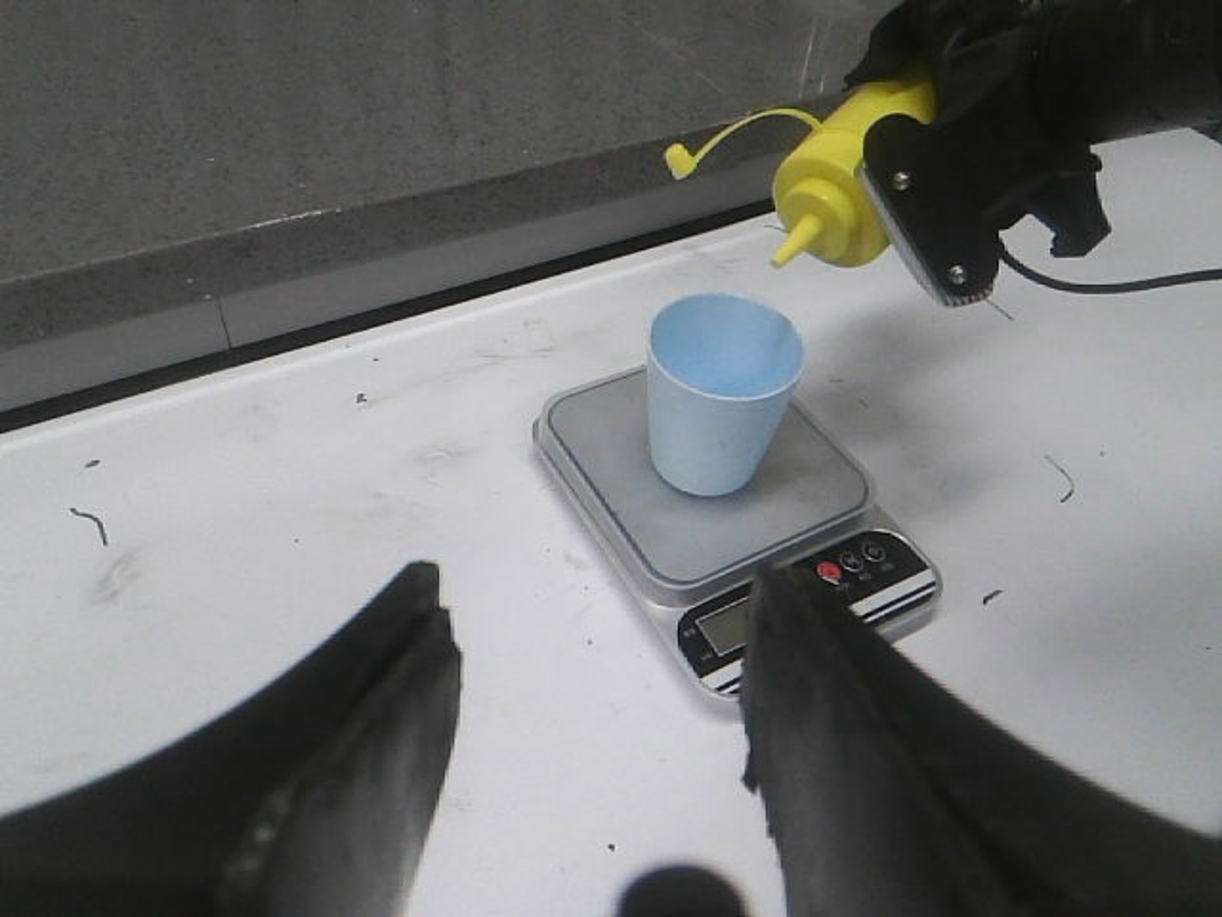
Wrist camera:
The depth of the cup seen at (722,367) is 481 mm.
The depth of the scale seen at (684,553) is 453 mm.
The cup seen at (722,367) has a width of 66 mm.
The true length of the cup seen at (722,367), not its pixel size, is 99 mm.
